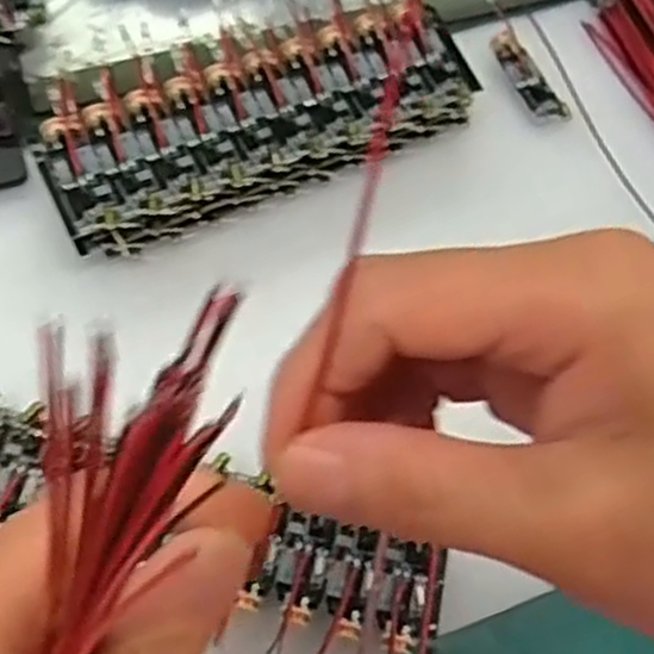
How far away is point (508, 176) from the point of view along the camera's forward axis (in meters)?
0.371

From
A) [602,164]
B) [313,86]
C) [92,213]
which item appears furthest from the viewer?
[602,164]

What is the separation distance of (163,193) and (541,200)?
150 millimetres

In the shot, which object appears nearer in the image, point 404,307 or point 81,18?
point 404,307

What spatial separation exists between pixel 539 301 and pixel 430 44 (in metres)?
0.241

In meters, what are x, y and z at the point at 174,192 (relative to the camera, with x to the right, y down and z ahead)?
(-0.054, -0.047, 0.315)

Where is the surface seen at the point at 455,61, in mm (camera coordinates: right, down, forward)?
(48, -102, 361)

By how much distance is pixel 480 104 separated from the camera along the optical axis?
0.376 metres

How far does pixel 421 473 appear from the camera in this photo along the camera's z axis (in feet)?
0.480

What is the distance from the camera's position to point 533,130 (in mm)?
379

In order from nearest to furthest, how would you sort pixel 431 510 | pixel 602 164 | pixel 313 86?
pixel 431 510, pixel 313 86, pixel 602 164

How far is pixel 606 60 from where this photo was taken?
0.403m

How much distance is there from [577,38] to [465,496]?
12.32 inches

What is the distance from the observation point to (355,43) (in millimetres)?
352

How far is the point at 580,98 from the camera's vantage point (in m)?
0.392

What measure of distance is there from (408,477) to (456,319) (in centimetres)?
2.6

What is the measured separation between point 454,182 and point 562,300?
9.10 inches

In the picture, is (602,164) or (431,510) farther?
(602,164)

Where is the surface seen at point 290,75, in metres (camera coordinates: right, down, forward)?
(-0.015, -0.093, 0.342)

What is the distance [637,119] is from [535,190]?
2.29 inches

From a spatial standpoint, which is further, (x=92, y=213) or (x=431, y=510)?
(x=92, y=213)

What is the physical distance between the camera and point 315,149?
0.335m

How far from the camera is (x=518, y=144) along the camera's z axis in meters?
0.376
